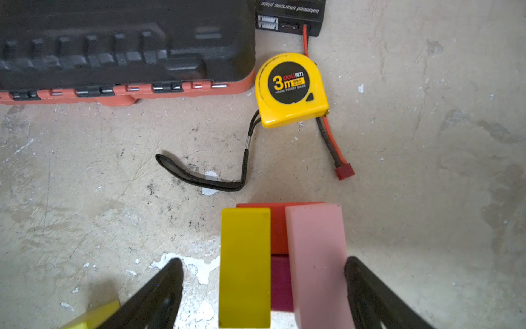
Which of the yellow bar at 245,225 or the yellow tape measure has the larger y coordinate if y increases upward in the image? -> the yellow tape measure
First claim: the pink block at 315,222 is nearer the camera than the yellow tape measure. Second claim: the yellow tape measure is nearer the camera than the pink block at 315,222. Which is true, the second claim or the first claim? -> the first claim
